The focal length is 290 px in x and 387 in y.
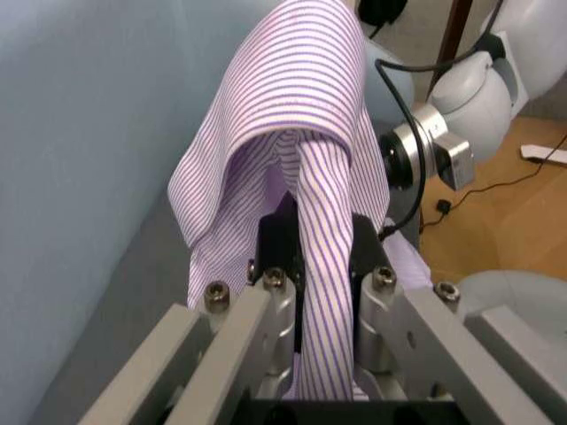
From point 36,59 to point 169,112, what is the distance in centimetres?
29.5

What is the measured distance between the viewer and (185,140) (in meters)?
0.792

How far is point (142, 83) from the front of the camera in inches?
25.12

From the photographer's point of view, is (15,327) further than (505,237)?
No

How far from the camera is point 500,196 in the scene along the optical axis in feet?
3.789

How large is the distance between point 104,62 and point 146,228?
0.904ft

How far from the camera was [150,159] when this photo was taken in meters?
0.685

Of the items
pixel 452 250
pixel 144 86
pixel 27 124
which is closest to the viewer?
pixel 27 124

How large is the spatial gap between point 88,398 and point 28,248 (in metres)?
0.217

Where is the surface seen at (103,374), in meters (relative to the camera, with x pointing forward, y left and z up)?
(0.522, 0.323, -0.217)

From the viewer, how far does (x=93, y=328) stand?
0.570 metres

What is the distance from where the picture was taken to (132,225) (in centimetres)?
65.7

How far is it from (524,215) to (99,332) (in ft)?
4.640

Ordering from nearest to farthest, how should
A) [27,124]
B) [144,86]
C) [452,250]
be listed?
[27,124]
[144,86]
[452,250]

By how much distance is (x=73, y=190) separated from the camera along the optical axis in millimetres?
522

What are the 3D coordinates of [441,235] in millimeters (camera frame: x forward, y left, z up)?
(1077, -603, -54)

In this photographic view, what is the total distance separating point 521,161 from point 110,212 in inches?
61.20

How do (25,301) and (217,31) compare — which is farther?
(217,31)

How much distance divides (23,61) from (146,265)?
1.104 ft

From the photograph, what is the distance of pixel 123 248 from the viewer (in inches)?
25.24

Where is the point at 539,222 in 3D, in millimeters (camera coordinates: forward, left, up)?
(1085, -983, -18)

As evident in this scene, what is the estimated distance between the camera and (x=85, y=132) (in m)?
0.532
